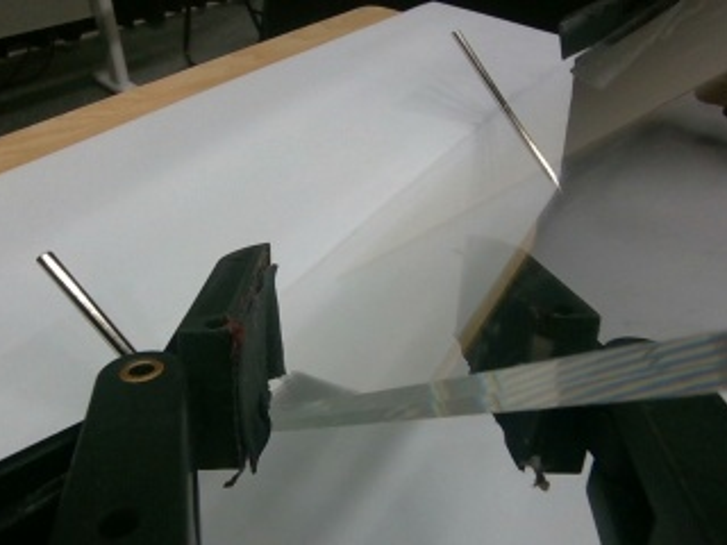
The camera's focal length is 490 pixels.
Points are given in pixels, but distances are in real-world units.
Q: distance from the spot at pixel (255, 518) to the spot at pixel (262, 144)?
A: About 23.5 cm.
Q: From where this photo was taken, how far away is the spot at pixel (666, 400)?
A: About 6.7 cm.
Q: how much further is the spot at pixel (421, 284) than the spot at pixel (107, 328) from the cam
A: About 4.3 cm.
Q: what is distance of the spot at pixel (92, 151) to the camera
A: About 29.7 cm.
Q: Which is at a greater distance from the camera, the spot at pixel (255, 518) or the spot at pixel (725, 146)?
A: The spot at pixel (725, 146).
